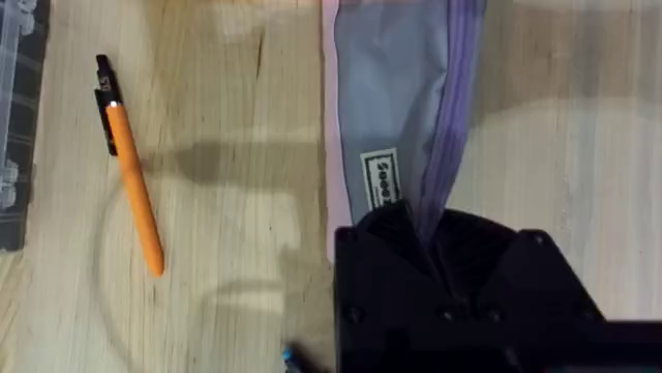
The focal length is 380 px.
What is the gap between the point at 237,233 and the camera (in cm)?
25.4

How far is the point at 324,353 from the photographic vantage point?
258 millimetres

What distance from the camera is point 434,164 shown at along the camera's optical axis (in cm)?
18.4

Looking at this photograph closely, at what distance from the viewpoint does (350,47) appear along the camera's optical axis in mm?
215

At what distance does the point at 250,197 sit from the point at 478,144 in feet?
0.546

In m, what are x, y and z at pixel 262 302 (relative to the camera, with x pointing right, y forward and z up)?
(-0.044, 0.255, -0.075)

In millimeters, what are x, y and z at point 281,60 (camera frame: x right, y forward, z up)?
(-32, 260, 89)

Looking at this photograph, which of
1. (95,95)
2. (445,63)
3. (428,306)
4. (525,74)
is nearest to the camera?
(428,306)

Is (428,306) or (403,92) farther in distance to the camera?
(403,92)

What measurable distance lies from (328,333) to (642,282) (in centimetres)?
23.8

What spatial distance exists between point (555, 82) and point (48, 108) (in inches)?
13.93

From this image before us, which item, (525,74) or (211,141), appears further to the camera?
(525,74)

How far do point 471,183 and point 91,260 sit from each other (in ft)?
0.864

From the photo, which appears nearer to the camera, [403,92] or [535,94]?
[403,92]

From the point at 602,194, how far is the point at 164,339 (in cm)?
32.8

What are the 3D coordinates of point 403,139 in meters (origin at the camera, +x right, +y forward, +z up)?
(0.040, 0.200, 0.027)

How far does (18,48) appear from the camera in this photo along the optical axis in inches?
8.77

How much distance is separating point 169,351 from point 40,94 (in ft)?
0.614

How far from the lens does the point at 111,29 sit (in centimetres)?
25.0

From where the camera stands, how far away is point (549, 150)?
0.911 ft

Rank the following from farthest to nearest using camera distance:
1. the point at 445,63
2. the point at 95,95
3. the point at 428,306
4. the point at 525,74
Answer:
the point at 525,74 → the point at 95,95 → the point at 445,63 → the point at 428,306

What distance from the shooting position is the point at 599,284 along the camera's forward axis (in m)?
0.279

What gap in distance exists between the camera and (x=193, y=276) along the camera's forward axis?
25.1 centimetres
